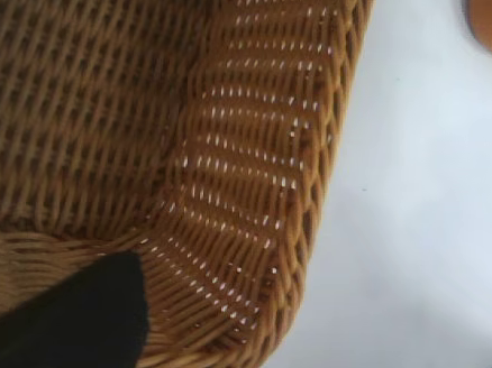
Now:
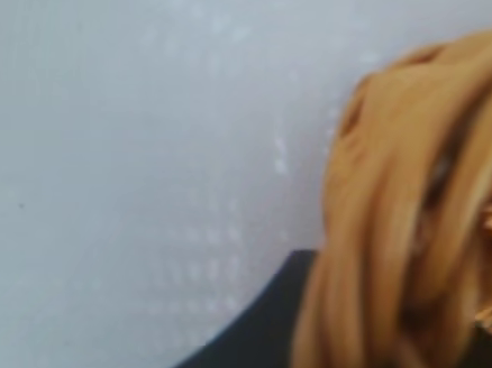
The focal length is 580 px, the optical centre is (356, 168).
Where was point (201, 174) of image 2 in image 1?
out of view
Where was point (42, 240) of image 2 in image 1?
out of view
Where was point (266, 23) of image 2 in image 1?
out of view
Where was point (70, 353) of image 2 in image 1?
out of view
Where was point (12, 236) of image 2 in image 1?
out of view
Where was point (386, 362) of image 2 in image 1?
moved
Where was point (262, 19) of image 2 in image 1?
out of view
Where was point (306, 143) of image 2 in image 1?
out of view
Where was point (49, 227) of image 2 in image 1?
out of view
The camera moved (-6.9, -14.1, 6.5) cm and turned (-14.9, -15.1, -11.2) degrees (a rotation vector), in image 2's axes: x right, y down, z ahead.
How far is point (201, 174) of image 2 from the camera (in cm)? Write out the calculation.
Same point in image 1: out of view, so can't triangulate
Estimated depth ~ 14.7 cm
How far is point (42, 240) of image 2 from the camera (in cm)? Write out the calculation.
Same point in image 1: out of view, so can't triangulate
Estimated depth ~ 13.9 cm
